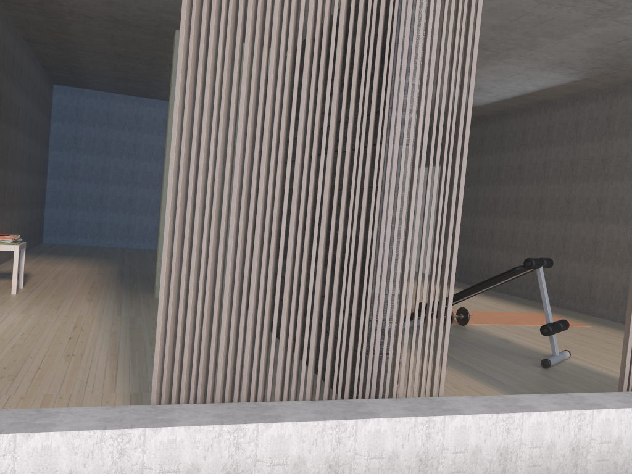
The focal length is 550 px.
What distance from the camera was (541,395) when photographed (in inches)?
88.6

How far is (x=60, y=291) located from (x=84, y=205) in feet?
16.8

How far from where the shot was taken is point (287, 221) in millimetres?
3960

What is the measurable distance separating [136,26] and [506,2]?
3.79 m

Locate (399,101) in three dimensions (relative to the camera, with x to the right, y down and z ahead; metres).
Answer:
(0.31, -0.49, 2.00)

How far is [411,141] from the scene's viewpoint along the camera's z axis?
202 centimetres

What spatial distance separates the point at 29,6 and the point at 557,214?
666 centimetres

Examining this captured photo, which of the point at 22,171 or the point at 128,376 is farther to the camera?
the point at 22,171

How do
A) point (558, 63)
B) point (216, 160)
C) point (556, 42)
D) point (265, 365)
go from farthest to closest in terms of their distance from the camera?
1. point (558, 63)
2. point (556, 42)
3. point (265, 365)
4. point (216, 160)

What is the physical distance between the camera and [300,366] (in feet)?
10.8

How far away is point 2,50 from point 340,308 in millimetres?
5598

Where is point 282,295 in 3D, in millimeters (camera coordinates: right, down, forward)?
(-242, 420, 3943)

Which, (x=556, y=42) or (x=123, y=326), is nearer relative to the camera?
(x=123, y=326)

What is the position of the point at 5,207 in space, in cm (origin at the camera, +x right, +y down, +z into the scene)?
(-370, -35, 652)

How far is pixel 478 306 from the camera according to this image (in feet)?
21.5

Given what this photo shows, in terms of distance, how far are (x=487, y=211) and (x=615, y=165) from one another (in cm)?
241

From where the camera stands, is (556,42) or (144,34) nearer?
(556,42)

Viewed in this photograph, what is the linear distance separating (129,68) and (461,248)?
594 centimetres

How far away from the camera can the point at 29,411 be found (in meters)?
1.62

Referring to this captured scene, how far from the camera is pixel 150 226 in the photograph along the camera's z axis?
10186 mm

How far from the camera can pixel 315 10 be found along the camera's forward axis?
1897 mm

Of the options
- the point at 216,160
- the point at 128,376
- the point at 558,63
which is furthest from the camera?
the point at 558,63

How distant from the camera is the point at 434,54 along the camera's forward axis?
2030 millimetres
